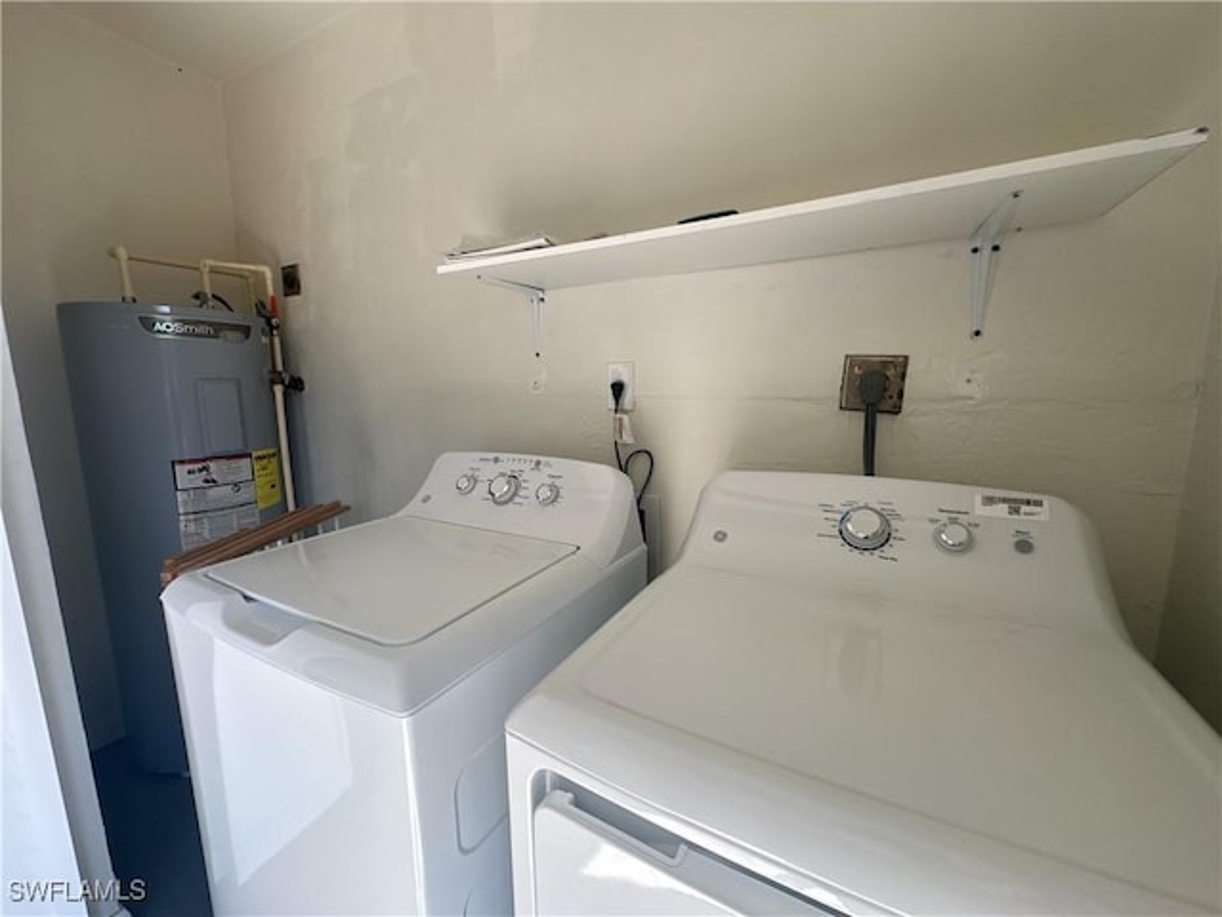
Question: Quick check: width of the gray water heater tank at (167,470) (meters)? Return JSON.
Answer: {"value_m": 0.54}

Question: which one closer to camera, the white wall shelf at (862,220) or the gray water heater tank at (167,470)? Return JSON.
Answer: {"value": "white wall shelf"}

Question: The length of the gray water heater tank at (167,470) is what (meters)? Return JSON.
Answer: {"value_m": 1.25}

